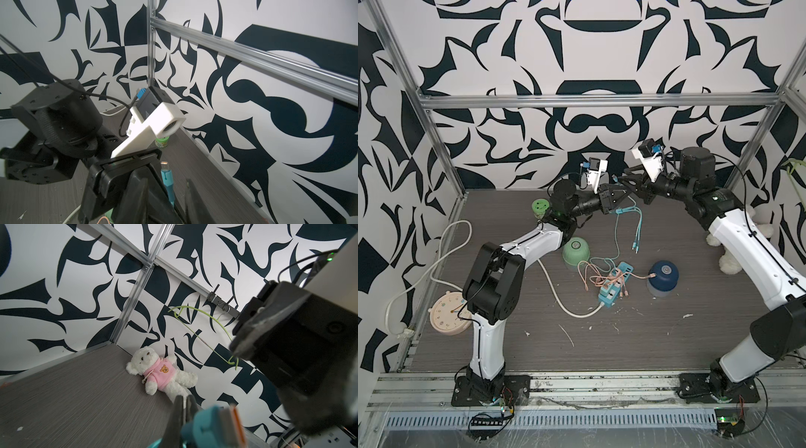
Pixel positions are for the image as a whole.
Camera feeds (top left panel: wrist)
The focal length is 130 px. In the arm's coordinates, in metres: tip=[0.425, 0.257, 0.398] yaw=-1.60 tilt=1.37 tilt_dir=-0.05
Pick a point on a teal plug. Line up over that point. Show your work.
Teal plug: pixel (166, 175)
Spot straight below the gripper: (168, 206)
Error right in the image ~ -0.004 m
Error up in the image ~ 0.014 m
Image right, in the arm's axes = (cos(yaw), sin(yaw)) = (cos(-1.60), sin(-1.60)) = (-0.029, -1.000)
Image up, in the arm's axes = (-sin(yaw), cos(yaw)) = (1.000, -0.029)
Move = error right * image right + error up * image up = -0.004 * (-0.029, -1.000) + 0.014 * (1.000, -0.029) = (0.014, 0.004) m
Target = tip + move = (0.425, 0.257) + (0.014, 0.004) = (0.439, 0.261) m
Distance to move = sqrt(0.014**2 + 0.004**2) = 0.015 m
Lined up already (within 0.02 m)? 0.015 < 0.02, so yes
